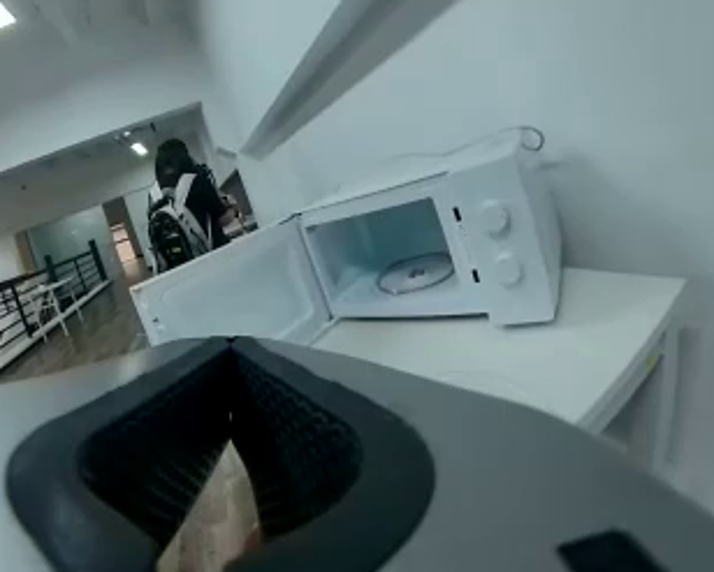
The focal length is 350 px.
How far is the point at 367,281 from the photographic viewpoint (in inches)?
33.46

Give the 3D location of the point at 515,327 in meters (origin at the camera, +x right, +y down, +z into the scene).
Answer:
(0.245, 0.071, 0.577)

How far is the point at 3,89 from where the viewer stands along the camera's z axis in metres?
1.901

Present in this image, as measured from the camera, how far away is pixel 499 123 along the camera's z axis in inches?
30.10

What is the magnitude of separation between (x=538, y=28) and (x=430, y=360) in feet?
2.008

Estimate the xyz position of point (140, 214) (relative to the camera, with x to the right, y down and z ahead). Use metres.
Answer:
(-2.602, -0.762, 3.674)

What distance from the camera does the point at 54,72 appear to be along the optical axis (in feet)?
6.923

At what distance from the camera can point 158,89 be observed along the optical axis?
2.629 metres

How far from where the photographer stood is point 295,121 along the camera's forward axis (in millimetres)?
1850

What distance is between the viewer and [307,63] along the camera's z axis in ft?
3.785

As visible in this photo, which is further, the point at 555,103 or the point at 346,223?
the point at 346,223

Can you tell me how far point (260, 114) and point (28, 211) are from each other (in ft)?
12.278

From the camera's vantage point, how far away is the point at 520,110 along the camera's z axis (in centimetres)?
69.6

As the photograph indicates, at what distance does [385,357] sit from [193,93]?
3.314 meters

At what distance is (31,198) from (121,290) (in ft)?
5.678

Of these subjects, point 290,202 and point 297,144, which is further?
point 290,202

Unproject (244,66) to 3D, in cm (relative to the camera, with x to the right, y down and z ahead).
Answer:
(-60.1, -126.4, 168.9)

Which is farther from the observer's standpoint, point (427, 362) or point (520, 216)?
point (427, 362)

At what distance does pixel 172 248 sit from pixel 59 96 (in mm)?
2587

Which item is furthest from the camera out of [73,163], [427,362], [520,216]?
[73,163]

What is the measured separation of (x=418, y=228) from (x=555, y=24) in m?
0.532

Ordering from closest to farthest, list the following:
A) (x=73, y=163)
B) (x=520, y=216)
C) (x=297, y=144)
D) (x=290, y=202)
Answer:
(x=520, y=216), (x=297, y=144), (x=290, y=202), (x=73, y=163)

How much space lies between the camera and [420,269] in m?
0.804
